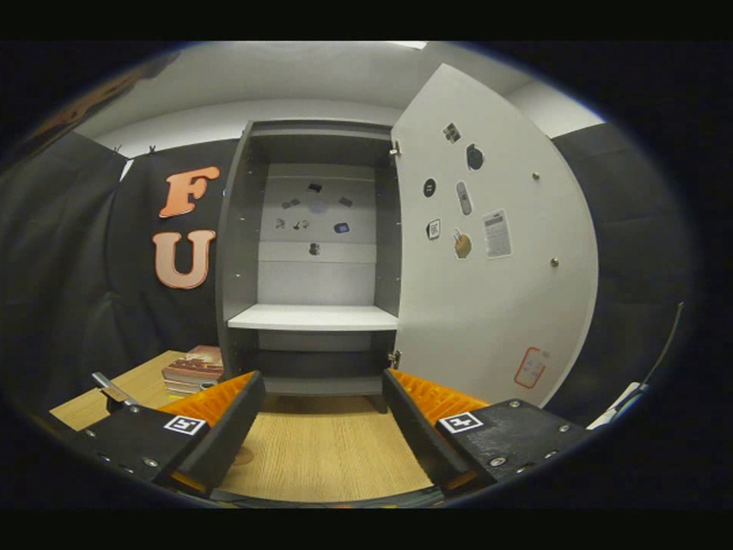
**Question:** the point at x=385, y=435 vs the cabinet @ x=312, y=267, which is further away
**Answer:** the cabinet @ x=312, y=267

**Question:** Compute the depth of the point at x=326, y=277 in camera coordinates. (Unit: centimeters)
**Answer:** 82.2 centimeters

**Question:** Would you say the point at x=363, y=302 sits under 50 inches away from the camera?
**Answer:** yes

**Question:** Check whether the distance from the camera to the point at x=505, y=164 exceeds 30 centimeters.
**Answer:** no

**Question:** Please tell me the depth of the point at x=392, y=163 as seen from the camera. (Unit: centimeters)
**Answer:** 60.9 centimeters

